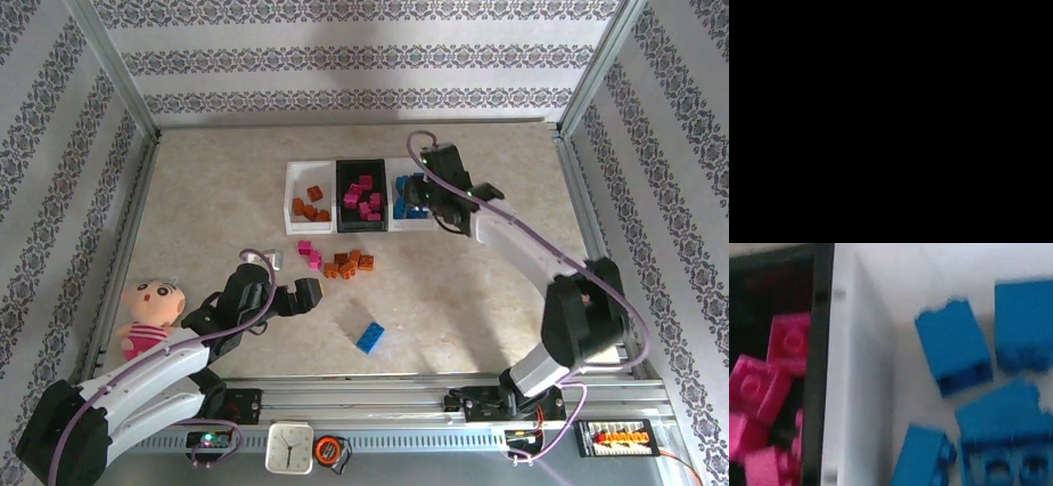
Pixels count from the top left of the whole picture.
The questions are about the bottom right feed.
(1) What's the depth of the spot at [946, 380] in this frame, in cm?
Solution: Approximately 25.9 cm.
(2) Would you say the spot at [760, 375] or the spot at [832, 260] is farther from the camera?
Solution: The spot at [760, 375].
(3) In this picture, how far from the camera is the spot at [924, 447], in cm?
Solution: Approximately 23.1 cm.
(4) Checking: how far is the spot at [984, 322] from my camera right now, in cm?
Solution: Approximately 28.2 cm.
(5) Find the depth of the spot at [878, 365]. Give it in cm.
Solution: Approximately 25.7 cm.
